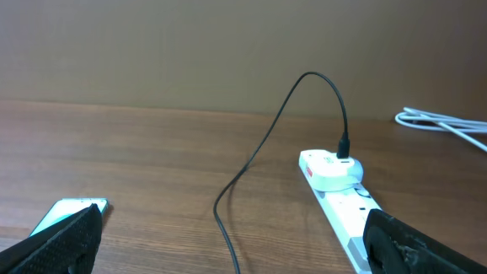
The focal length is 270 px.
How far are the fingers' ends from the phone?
About 13.1 inches.
